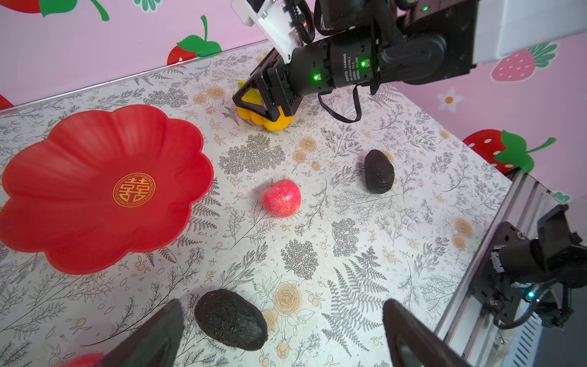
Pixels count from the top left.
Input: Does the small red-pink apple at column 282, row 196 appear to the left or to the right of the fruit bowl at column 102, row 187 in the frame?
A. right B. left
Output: A
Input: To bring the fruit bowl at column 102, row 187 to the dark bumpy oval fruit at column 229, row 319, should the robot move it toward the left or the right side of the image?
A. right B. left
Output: A
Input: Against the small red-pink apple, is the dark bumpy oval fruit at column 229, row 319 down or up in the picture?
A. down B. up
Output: A
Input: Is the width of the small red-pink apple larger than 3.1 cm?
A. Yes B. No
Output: A
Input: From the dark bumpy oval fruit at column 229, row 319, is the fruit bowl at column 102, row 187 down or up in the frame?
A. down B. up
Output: B
